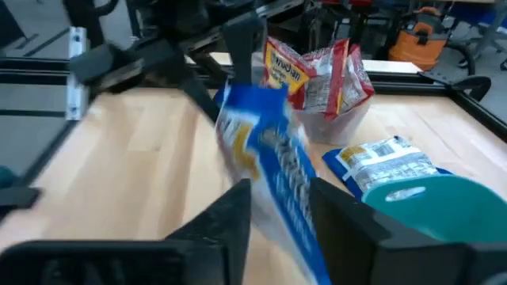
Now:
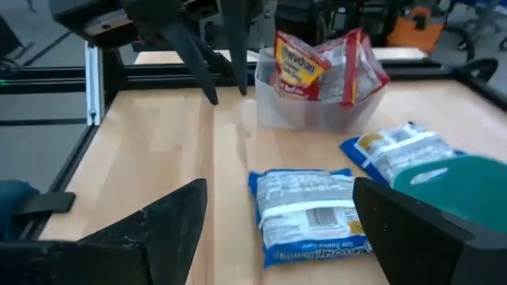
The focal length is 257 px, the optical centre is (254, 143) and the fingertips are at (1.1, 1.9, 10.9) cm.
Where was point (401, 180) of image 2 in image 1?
[375, 196]
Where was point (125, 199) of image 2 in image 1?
[94, 197]
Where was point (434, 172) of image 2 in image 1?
[413, 189]
